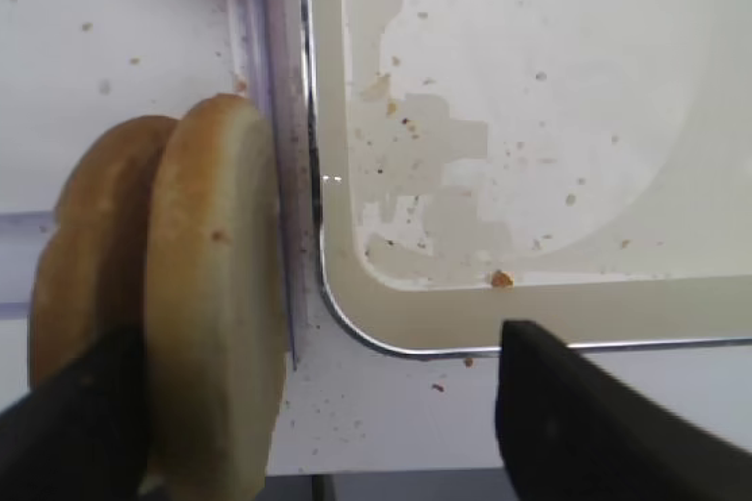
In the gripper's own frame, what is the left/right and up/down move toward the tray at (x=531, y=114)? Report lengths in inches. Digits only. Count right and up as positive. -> [2.4, 1.1]
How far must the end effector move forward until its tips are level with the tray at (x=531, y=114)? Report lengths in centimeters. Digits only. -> 8.9
